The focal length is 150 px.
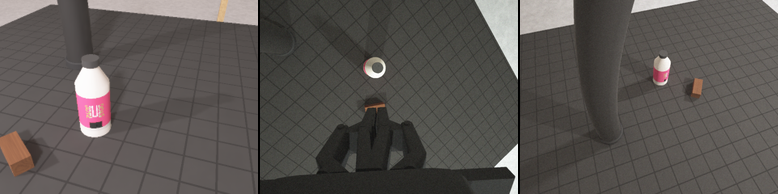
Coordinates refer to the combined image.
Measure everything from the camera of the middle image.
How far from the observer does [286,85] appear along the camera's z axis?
1.663ft

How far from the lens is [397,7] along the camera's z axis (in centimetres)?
53.6

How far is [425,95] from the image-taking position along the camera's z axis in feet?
2.058

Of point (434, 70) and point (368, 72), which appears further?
point (434, 70)

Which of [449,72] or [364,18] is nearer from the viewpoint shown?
[364,18]

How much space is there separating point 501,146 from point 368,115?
92.6 centimetres

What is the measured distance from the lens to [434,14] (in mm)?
571

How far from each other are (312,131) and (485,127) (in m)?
0.768

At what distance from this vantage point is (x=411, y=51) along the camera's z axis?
579 mm

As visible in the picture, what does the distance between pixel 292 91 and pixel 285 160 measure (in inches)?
10.27

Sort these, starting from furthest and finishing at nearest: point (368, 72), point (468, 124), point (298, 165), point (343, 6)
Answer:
point (468, 124), point (298, 165), point (343, 6), point (368, 72)

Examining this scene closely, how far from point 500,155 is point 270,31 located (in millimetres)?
1068

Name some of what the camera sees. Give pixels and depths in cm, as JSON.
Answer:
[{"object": "bottle", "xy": [374, 67], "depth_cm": 40.8}]

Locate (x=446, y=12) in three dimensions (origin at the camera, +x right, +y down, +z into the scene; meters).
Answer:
(0.222, -0.323, 0.580)

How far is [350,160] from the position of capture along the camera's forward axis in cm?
61.0

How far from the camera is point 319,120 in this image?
1.814ft

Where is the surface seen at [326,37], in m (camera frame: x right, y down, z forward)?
(-0.210, -0.198, 0.506)

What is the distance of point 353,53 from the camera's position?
53.5 centimetres
